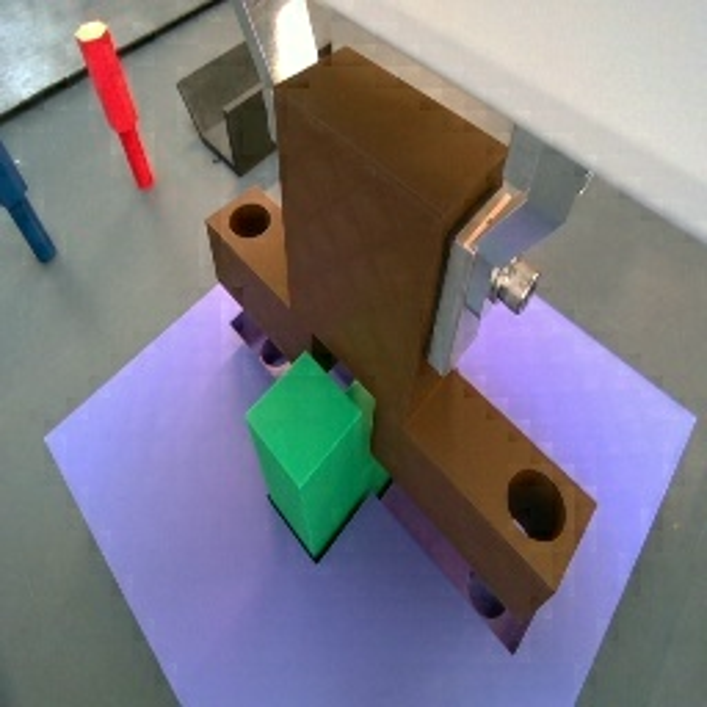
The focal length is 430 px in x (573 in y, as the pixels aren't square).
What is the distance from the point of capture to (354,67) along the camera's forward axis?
0.441ft

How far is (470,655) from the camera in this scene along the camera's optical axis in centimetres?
16.7

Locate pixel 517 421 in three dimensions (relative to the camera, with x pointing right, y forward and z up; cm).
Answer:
(8.5, 21.3, -2.4)

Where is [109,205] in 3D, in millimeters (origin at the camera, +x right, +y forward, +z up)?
(-207, 376, 99)

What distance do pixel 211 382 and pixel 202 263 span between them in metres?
0.138

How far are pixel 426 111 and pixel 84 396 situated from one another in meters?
0.268

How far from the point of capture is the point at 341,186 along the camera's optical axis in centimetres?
12.5

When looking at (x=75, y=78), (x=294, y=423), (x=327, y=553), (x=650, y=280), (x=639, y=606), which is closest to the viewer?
(x=294, y=423)

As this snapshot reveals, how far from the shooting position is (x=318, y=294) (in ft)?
0.527

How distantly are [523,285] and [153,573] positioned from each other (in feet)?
0.556

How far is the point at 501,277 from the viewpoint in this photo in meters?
0.106

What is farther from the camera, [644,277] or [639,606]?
[644,277]

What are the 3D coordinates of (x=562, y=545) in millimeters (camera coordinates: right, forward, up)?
(71, 141, -46)

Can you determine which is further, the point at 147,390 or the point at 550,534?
the point at 147,390

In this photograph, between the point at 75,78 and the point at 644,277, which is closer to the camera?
the point at 644,277

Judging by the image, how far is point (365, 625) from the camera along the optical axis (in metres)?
0.173

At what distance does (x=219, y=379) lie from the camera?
0.227 m

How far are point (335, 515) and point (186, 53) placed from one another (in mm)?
473

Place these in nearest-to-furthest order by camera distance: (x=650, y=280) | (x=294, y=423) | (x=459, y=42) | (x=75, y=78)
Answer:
(x=459, y=42)
(x=294, y=423)
(x=650, y=280)
(x=75, y=78)

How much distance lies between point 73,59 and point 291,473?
1.628ft

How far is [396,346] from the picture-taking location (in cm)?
13.9

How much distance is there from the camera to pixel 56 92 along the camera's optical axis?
0.461 meters
